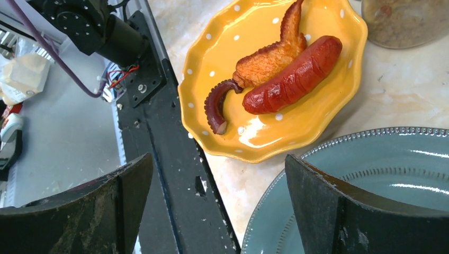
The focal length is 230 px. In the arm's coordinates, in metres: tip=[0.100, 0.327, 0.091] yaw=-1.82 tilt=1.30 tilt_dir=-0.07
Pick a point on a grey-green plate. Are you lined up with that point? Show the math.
Grey-green plate: pixel (390, 160)
Where the gripper would land, going straight down: (265, 178)
Offset right in the picture ≈ 0.098 m
Offset up in the picture ≈ 0.001 m
Picture right, in the arm's axes = (cos(yaw), sin(yaw)) = (cos(-1.82), sin(-1.82)) = (-0.247, -0.969)
Picture up, in the arm's axes = (-sin(yaw), cos(yaw)) = (0.969, -0.247)
Move = offset right × picture right + offset up × picture up = 0.098 × (-0.247, -0.969) + 0.001 × (0.969, -0.247) = (-0.023, -0.095) m
Target = tip + move = (0.100, 0.327) + (-0.023, -0.095) = (0.077, 0.232) m
Distance to move = √((-0.023)² + (-0.095)²) = 0.098 m
Lined up (within 0.02 m)? 0.098 ≥ 0.02, so no
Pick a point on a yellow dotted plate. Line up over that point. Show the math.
Yellow dotted plate: pixel (242, 29)
Where the gripper would land, going straight down: (265, 178)
Offset right in the picture ≈ -0.010 m
Offset up in the picture ≈ 0.172 m
Picture right, in the arm's axes = (cos(yaw), sin(yaw)) = (cos(-1.82), sin(-1.82)) = (-0.247, -0.969)
Picture up, in the arm's axes = (-sin(yaw), cos(yaw)) = (0.969, -0.247)
Move = offset right × picture right + offset up × picture up = -0.010 × (-0.247, -0.969) + 0.172 × (0.969, -0.247) = (0.169, -0.033) m
Target = tip + move = (0.100, 0.327) + (0.169, -0.033) = (0.269, 0.294) m
Distance to move = √(0.169² + (-0.033)²) = 0.172 m
Lined up already (within 0.02 m)? 0.172 ≥ 0.02, so no
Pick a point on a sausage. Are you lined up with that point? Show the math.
Sausage: pixel (294, 83)
Where the gripper would land, going straight down: (265, 178)
Offset right in the picture ≈ 0.045 m
Offset up in the picture ≈ 0.068 m
Picture right, in the arm's axes = (cos(yaw), sin(yaw)) = (cos(-1.82), sin(-1.82)) = (-0.247, -0.969)
Picture up, in the arm's axes = (-sin(yaw), cos(yaw)) = (0.969, -0.247)
Move = offset right × picture right + offset up × picture up = 0.045 × (-0.247, -0.969) + 0.068 × (0.969, -0.247) = (0.055, -0.060) m
Target = tip + move = (0.100, 0.327) + (0.055, -0.060) = (0.155, 0.267) m
Distance to move = √(0.055² + (-0.060)²) = 0.081 m
Lined up (within 0.02 m)? 0.081 ≥ 0.02, so no
